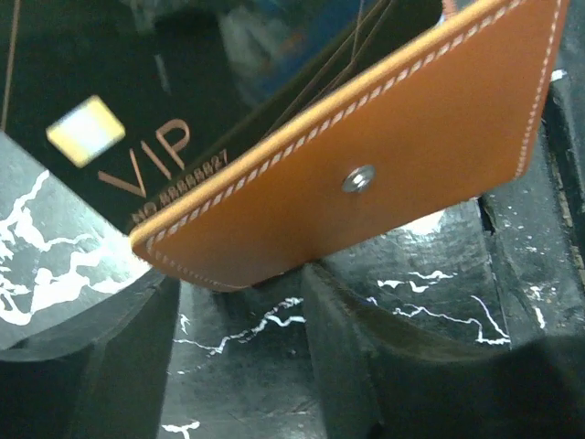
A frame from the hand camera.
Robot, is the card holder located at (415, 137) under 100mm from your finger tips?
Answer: yes
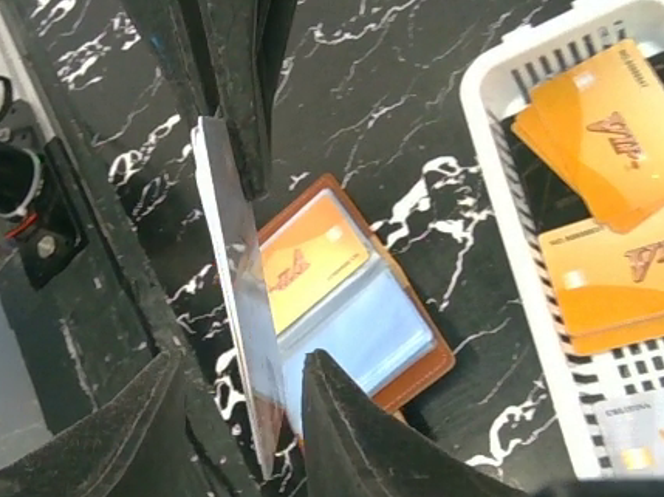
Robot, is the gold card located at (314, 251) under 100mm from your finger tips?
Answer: no
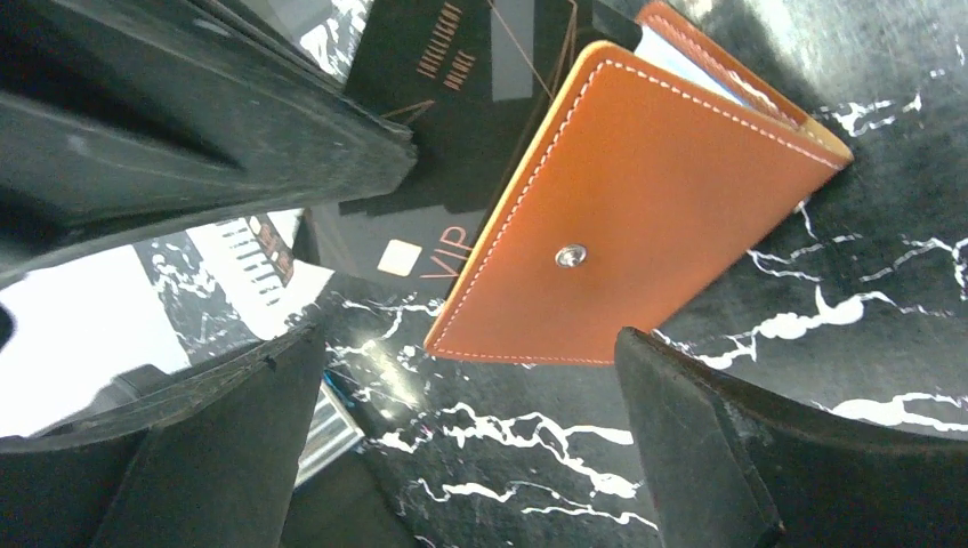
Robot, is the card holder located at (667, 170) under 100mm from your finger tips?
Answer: yes
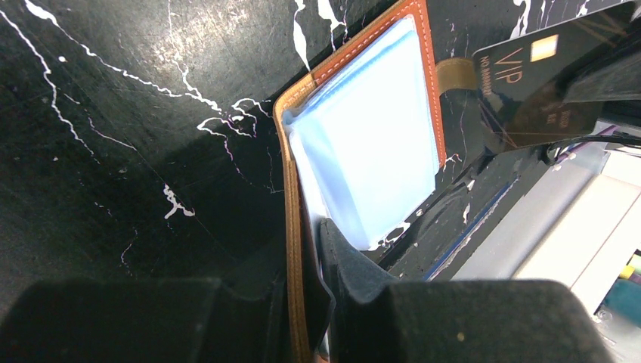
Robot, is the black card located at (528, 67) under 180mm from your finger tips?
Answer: yes
